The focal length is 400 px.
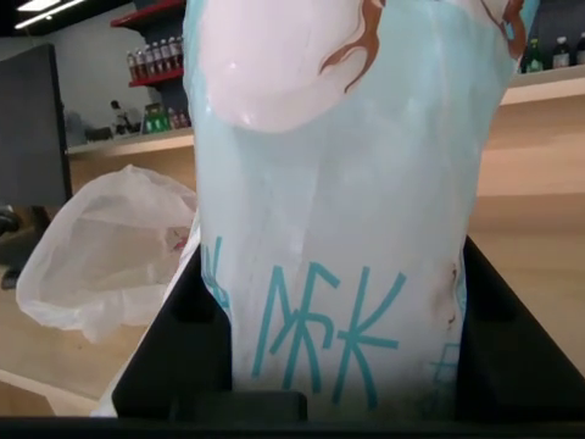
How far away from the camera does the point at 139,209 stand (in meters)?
0.615

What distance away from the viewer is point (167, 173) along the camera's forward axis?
842 mm

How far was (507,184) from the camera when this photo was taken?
1.810 ft

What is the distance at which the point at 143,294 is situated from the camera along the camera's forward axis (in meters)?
0.387

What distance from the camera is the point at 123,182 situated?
0.603 m

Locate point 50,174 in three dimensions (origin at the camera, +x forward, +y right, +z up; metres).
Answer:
(0.718, -0.431, 0.079)

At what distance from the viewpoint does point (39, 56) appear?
71.9 cm

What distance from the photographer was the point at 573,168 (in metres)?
0.507

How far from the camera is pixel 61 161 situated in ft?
2.308

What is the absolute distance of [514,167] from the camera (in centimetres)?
53.9
